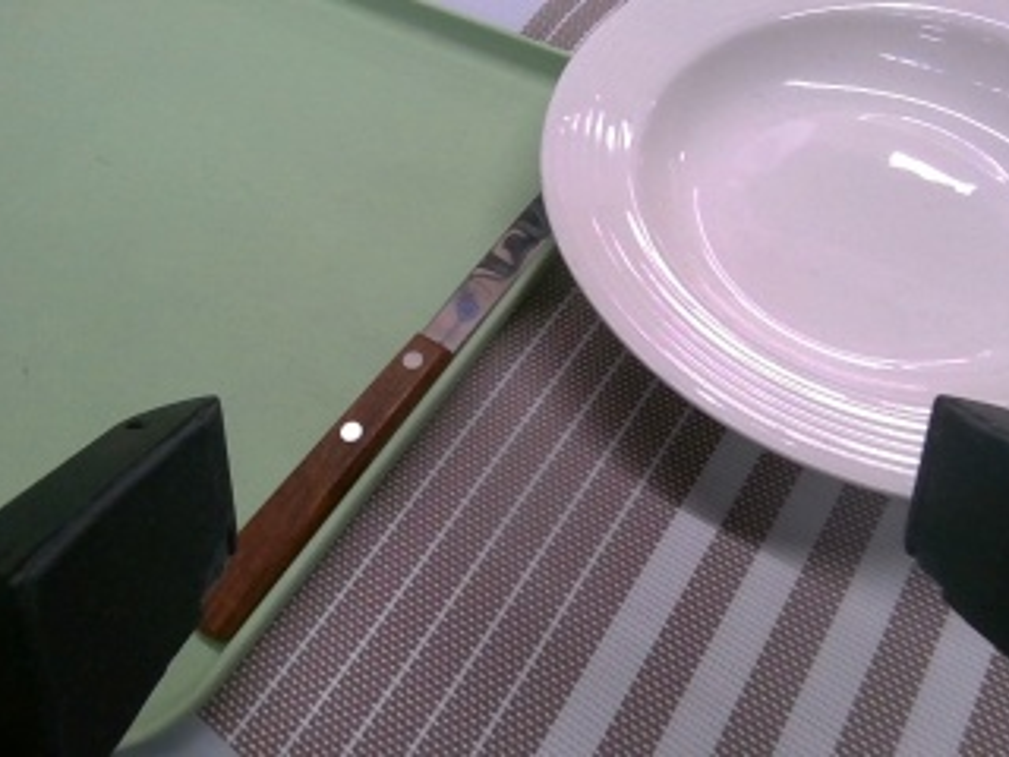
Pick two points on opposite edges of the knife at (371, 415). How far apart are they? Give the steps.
True size ≈ 1.5 cm
Endpoints: (353, 401), (392, 433)
Size in pixels = √((392 - 353)² + (433 - 401)²) = 50 px
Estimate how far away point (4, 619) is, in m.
0.056
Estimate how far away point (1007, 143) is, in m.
0.226
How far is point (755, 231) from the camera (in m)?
0.221
